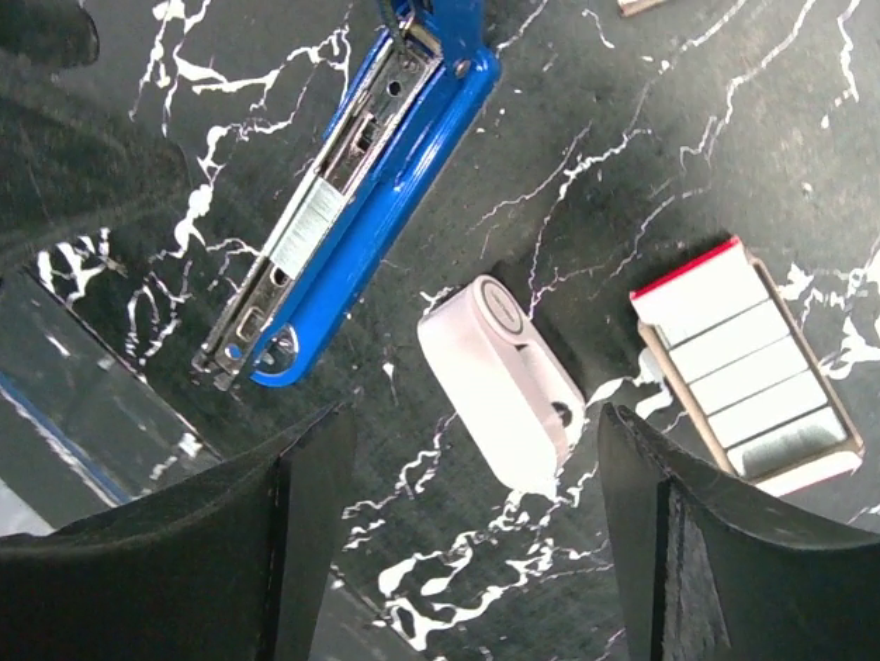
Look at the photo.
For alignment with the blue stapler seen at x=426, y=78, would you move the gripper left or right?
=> Going by the photo, left.
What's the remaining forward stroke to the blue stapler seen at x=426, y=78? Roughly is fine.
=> 8cm or so.
